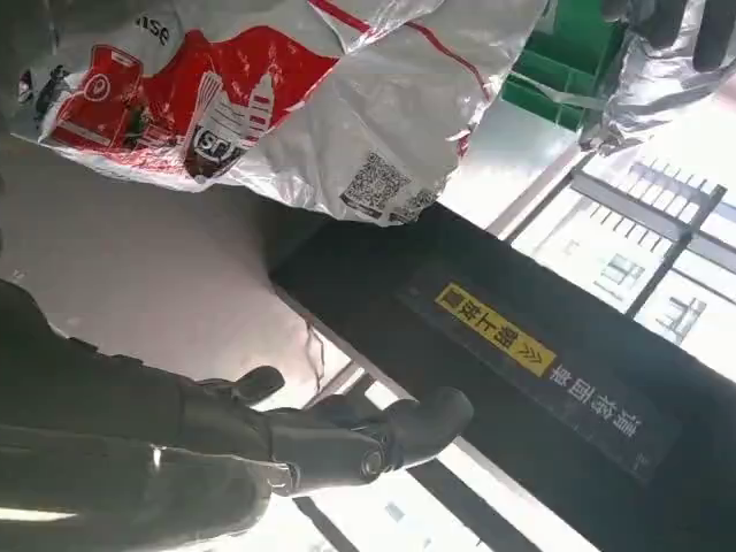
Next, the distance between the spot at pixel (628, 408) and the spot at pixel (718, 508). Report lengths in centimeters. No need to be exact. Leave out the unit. 6
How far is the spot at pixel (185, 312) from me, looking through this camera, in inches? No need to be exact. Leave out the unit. 14
